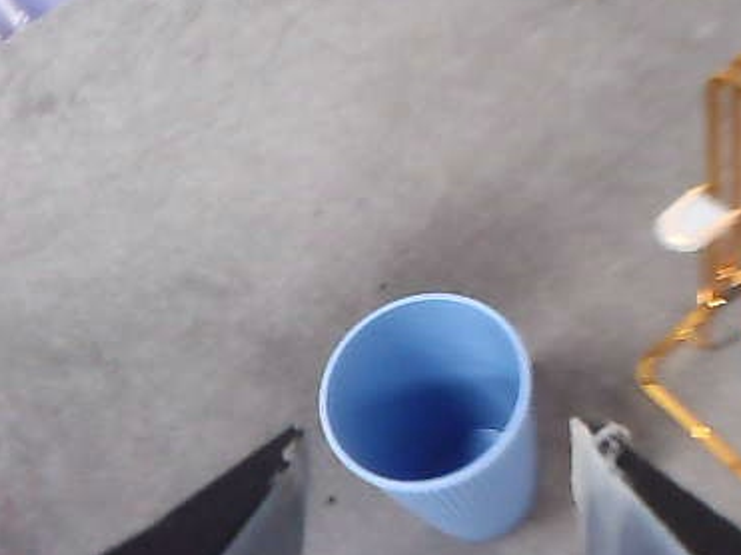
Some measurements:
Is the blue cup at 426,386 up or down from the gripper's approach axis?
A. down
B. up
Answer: A
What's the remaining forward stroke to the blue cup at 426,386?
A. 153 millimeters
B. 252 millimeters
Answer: B
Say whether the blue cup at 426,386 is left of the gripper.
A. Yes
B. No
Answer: A
